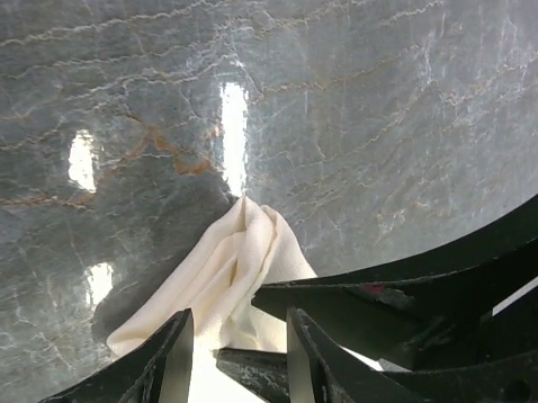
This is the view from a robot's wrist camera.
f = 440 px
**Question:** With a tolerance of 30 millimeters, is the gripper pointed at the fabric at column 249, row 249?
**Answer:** Yes

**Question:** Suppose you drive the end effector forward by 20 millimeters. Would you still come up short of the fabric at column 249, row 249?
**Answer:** Yes

